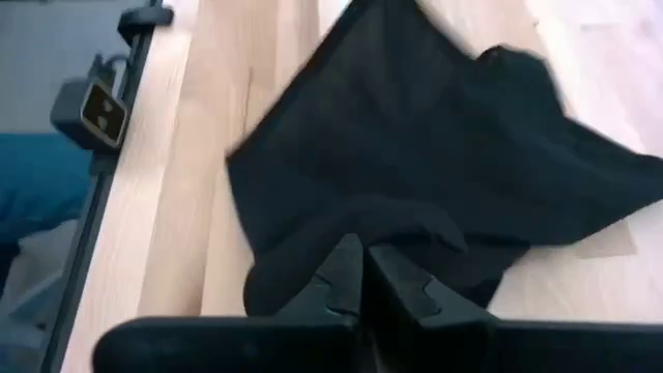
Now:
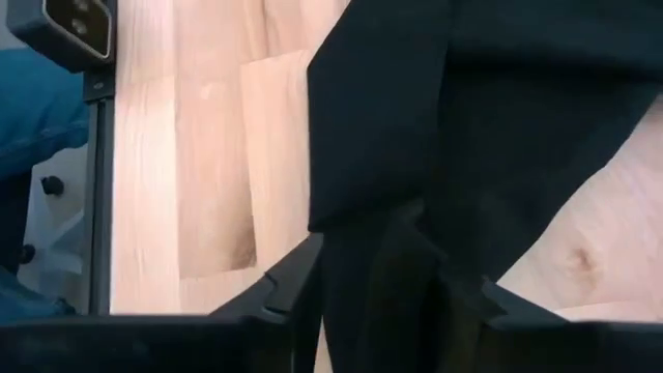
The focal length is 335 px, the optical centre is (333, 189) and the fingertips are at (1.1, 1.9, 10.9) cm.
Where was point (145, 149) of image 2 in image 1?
[129, 219]
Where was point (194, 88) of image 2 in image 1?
[179, 178]
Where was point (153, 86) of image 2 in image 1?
[147, 171]
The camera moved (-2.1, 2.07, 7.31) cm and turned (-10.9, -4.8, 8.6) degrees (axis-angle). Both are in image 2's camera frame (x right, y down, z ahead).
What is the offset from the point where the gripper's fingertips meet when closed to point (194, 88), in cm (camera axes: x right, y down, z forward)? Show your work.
Same point in image 1: (179, 178)
Lens distortion: small
Corrected for the turn = (179, 178) rotated by (10.9, 4.8, -8.6) degrees = (205, 136)
Disparity in y = 136 - 88 = 48 px
Pixels from centre = 136 - 189 = -53 px
Depth = (focal length * move down - pixels from centre * move ahead) / disparity = (335 * 2.07 - (-53) * 7.31) / 48 = (693.45 - (-387.43)) / 48 = 1080.88 / 48 = 22.5 cm
Right of the camera = (x - centre x) * depth / focal length = (194 - 333) * 22.5 / 335 = -9.3 cm
Down from the camera = (y - centre y) * depth / focal length = (88 - 189) * 22.5 / 335 = -6.8 cm
From the fingertips = (right, down, depth) - fingertips = (-9.3, -6.8, 22.5) - (1.1, 1.9, 10.9) = (-10.4, -8.7, 11.6) cm
Is that point where the fingertips would close? no
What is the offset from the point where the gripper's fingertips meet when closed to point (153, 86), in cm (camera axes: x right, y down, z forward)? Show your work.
Same point in image 1: (147, 171)
Lens distortion: small
Corrected for the turn = (147, 171) rotated by (10.9, 4.8, -8.6) degrees = (174, 134)
Disparity in y = 134 - 86 = 48 px
Pixels from centre = 134 - 189 = -55 px
Depth = (focal length * move down - pixels from centre * move ahead) / disparity = (335 * 2.07 - (-55) * 7.31) / 48 = (693.45 - (-402.05)) / 48 = 1095.5 / 48 = 22.8 cm
Right of the camera = (x - centre x) * depth / focal length = (153 - 333) * 22.8 / 335 = -12.3 cm
Down from the camera = (y - centre y) * depth / focal length = (86 - 189) * 22.8 / 335 = -7.0 cm
From the fingertips = (right, down, depth) - fingertips = (-12.3, -7.0, 22.8) - (1.1, 1.9, 10.9) = (-13.4, -8.9, 11.9) cm
Is that point where the fingertips would close? no
